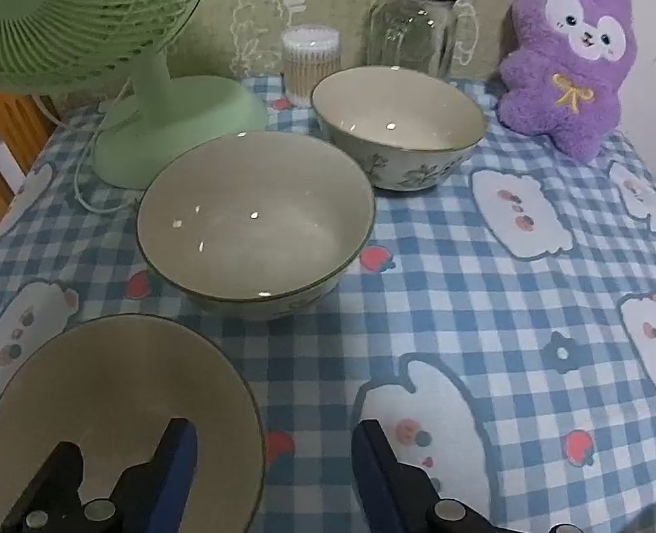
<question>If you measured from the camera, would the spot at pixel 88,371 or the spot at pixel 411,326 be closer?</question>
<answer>The spot at pixel 88,371.</answer>
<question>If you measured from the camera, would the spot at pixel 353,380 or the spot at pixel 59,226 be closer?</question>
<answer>The spot at pixel 353,380.</answer>
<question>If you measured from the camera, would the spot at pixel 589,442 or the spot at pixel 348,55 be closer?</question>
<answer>The spot at pixel 589,442.</answer>
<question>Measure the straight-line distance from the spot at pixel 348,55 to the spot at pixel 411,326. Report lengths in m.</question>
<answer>~0.324 metres.</answer>
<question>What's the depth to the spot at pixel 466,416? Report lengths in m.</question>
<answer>~0.216 metres.</answer>
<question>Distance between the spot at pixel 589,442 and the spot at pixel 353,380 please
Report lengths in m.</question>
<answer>~0.158 metres.</answer>
